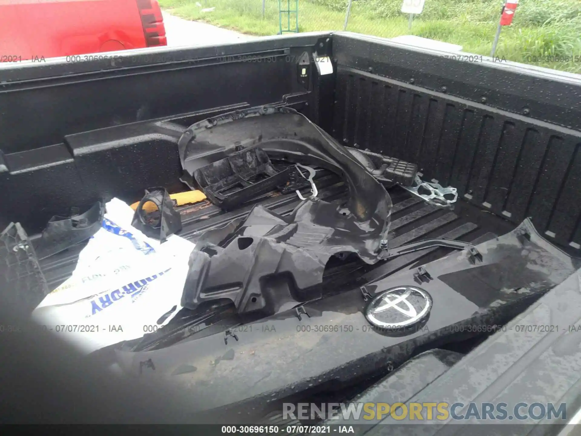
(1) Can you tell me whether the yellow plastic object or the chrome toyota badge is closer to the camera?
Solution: The chrome toyota badge
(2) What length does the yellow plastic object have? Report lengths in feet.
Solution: ~0.9 feet
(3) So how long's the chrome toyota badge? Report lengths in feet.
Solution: ~0.6 feet
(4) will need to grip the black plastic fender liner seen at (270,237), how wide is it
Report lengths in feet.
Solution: ~2.1 feet
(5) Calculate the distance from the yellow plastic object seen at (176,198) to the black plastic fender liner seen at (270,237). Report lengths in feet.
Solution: ~1.7 feet
